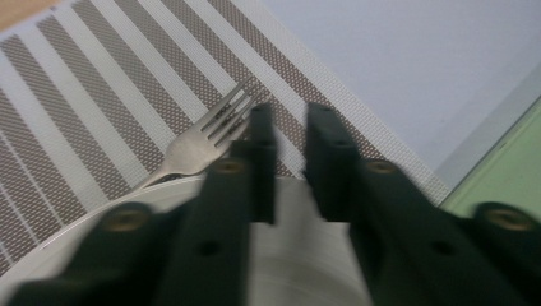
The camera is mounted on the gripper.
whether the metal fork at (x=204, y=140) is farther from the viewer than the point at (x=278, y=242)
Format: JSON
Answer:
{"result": true}
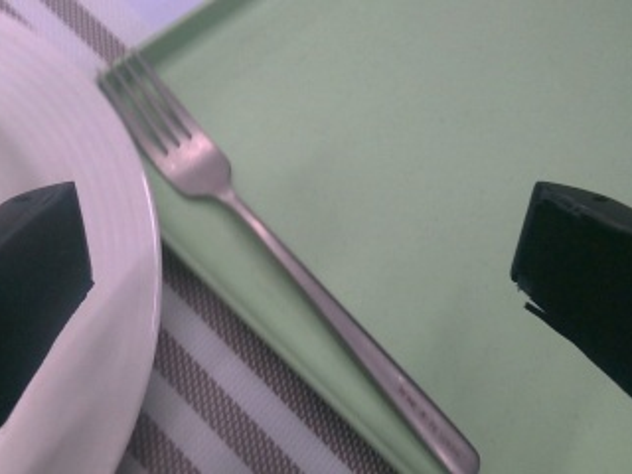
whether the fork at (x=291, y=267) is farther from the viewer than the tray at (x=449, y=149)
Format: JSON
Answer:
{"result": false}
